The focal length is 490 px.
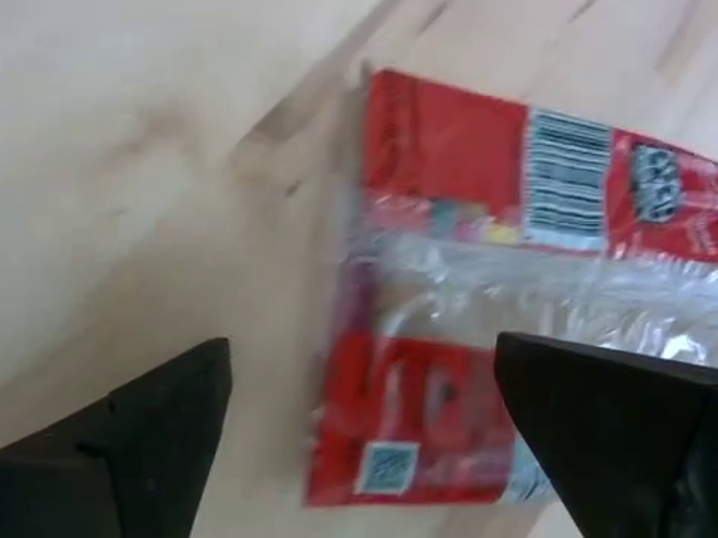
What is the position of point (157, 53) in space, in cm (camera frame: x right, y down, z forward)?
(-5.1, -5.5, 11.9)

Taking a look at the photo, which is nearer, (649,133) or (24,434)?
(24,434)

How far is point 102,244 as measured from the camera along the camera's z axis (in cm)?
10.9

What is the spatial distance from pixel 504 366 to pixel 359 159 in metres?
0.071

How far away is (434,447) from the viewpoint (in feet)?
0.411

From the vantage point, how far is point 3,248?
100 mm

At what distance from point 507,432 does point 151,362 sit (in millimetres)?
94

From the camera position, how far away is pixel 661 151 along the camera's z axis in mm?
163

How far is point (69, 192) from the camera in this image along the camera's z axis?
0.107m

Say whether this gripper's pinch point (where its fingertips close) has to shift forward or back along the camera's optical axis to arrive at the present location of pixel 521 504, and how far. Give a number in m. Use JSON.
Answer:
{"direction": "forward", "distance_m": 0.030}

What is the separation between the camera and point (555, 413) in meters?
0.084

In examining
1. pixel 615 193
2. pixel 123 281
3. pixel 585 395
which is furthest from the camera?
pixel 615 193

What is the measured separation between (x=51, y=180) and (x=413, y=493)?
11.7 centimetres

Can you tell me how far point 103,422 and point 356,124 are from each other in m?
0.105

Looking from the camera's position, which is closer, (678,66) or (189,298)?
(189,298)

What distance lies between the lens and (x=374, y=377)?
12.2 cm

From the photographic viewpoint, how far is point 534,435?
0.092m

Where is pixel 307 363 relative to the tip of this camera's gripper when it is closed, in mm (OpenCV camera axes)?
(-14, 5, 18)

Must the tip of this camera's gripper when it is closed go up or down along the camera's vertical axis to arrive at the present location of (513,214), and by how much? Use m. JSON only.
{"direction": "up", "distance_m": 0.035}

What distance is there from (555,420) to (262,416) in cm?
7.0

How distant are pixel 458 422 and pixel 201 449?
68 millimetres

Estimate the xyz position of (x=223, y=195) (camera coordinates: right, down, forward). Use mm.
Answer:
(-35, -19, 123)

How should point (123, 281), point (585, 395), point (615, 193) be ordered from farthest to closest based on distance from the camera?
point (615, 193)
point (123, 281)
point (585, 395)

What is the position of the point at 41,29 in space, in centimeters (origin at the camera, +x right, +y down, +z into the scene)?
(-7.5, -5.7, 10.8)

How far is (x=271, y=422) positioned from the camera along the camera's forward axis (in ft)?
0.402

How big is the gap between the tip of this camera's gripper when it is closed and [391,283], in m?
0.024
